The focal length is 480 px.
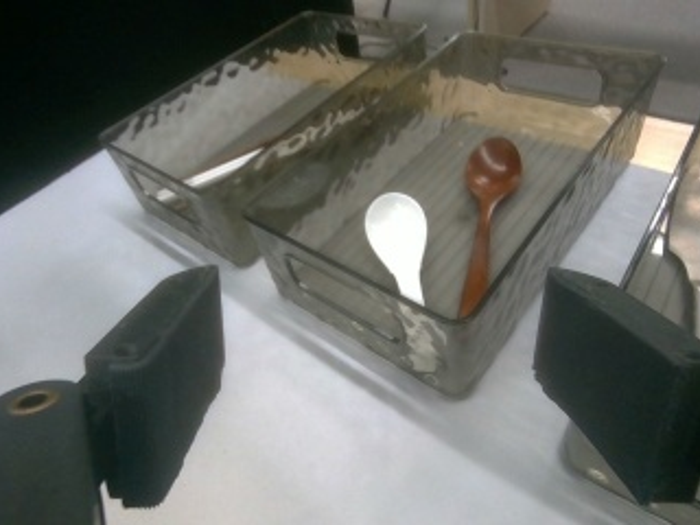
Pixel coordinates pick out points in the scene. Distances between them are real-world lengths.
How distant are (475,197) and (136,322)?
12.87 inches

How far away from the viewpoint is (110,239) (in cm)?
41.4

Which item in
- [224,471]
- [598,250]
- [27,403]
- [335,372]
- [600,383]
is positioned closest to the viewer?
[27,403]

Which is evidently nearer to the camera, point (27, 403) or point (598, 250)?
point (27, 403)

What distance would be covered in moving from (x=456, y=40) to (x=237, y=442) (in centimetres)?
34.7

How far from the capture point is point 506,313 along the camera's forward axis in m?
0.253

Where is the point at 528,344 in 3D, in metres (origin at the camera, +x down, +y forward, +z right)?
(0.048, 0.278, 0.103)

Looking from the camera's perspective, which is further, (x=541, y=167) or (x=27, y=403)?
(x=541, y=167)

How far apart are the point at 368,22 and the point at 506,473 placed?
407 mm

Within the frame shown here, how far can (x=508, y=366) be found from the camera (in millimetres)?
271

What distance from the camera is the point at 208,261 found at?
1.220 feet

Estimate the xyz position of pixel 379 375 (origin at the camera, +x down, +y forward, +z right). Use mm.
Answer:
(66, 281, 17)

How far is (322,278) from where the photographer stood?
27.6cm

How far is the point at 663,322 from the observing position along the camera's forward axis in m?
0.076

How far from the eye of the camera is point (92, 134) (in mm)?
534

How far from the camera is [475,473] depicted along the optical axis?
0.236 metres

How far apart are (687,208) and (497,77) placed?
178 mm
